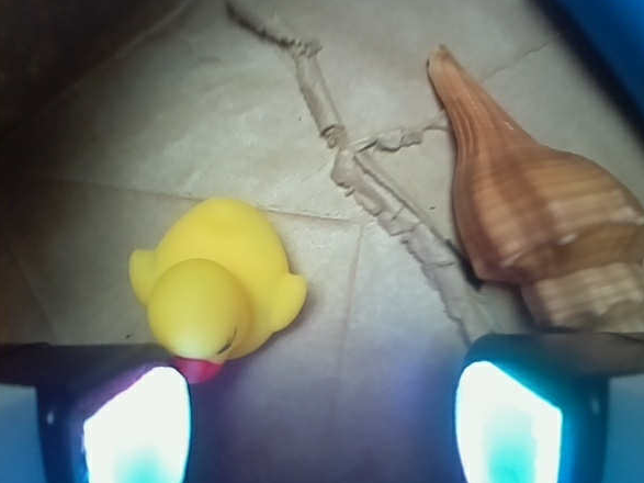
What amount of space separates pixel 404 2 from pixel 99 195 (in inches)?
3.85

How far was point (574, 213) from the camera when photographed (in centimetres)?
6.3

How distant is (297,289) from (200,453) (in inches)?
1.74

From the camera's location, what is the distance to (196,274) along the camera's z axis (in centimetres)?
6.9

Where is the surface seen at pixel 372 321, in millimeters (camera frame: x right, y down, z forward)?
(12, 18, 84)

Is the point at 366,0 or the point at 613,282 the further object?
the point at 366,0

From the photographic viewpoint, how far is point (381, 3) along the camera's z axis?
0.322 ft

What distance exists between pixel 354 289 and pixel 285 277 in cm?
1.7

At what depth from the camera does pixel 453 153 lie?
91 mm

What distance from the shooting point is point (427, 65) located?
0.096 metres

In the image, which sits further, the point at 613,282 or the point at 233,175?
the point at 233,175

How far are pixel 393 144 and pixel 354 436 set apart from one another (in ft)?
0.228

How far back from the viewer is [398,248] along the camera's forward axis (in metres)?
0.086

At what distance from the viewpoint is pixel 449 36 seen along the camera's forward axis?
0.318ft

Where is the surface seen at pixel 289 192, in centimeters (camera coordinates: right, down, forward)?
(-0.8, -1.2, 8.9)

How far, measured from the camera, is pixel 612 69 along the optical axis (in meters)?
0.089

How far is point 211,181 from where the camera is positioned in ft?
0.294

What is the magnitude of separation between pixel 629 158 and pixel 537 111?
29 millimetres

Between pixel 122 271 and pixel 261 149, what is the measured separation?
46mm

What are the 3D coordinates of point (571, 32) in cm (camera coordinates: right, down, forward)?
(7.2, -6.0, 9.8)

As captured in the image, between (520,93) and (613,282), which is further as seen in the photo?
(520,93)
